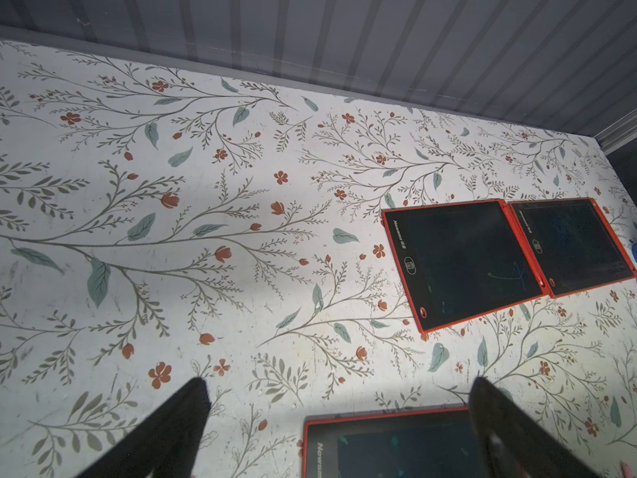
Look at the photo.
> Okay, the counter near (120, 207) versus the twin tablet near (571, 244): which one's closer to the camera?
The closer one is the counter.
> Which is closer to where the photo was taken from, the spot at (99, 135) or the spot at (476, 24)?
Pretty sure it's the spot at (99, 135).
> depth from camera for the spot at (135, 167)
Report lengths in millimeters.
Roughly 280 millimetres.
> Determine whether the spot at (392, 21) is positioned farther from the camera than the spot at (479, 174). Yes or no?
no
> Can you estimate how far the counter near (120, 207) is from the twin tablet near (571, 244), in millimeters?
Roughly 595 millimetres in a straight line.
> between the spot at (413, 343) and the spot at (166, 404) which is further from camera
Farther: the spot at (413, 343)
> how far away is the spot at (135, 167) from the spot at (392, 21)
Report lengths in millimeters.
I'd say 355 millimetres.
